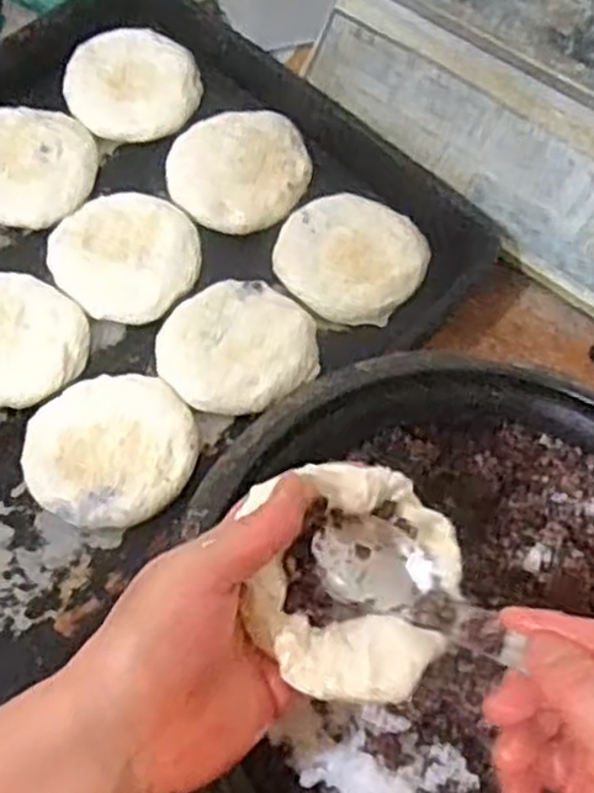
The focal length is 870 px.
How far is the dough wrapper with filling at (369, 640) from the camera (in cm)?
36.9
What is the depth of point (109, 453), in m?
0.56
